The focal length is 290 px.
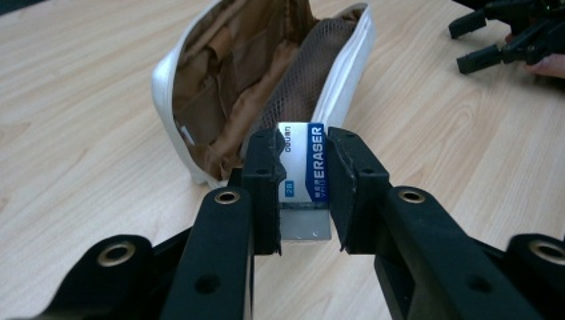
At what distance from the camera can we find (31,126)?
10.17 inches

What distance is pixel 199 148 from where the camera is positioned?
0.743ft

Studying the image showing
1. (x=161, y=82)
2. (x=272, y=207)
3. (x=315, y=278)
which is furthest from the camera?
(x=315, y=278)

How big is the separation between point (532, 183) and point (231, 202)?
31.9 centimetres

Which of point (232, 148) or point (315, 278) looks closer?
point (315, 278)

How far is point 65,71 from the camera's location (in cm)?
30.0

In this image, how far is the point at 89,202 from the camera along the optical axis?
224 mm

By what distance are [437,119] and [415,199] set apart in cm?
27.3

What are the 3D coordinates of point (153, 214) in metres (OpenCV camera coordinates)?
(-0.099, 0.041, 0.223)

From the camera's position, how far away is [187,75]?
194 mm

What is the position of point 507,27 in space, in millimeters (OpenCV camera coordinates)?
(336, -199, 430)

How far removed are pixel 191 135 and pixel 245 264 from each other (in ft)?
0.584

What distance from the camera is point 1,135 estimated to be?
9.84 inches

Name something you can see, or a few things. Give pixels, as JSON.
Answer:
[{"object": "pencil case", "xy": [267, 86]}, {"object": "eraser", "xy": [305, 176]}]

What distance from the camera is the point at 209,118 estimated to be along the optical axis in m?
0.237

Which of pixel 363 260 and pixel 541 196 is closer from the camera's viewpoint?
pixel 363 260

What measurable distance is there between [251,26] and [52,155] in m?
0.203

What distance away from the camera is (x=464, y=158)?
0.282m
